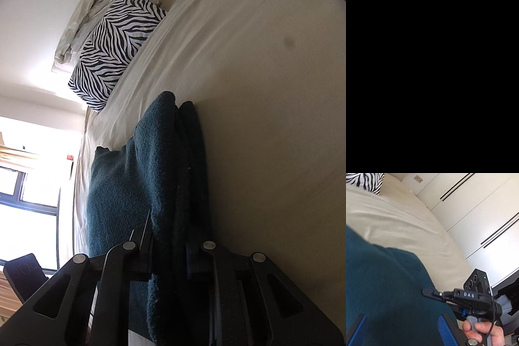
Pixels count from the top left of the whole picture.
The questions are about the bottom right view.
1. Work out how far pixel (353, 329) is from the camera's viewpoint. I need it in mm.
Its depth is about 72 millimetres.
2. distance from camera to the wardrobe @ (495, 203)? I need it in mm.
The depth is 1553 millimetres.
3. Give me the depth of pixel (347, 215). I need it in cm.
Pixel (347, 215) sits about 28.2 centimetres away.
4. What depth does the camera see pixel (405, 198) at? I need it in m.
Looks like 0.906 metres.
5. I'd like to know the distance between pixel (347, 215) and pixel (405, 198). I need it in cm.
My estimate is 71.1 centimetres.
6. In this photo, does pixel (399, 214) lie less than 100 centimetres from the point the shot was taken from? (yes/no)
yes
